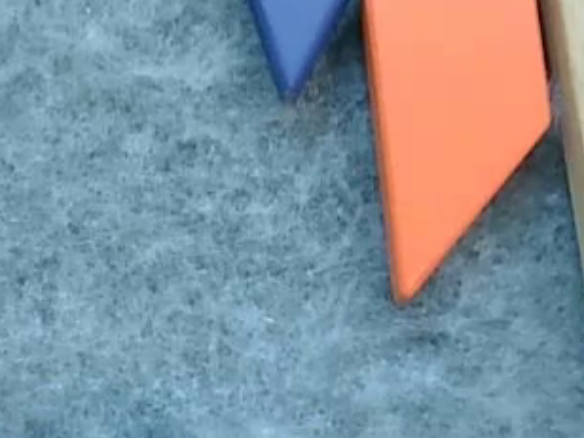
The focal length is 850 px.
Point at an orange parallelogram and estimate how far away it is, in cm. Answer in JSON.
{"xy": [457, 76], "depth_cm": 12.3}
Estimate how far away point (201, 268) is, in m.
0.133
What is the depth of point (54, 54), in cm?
13.6
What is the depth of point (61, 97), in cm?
13.5
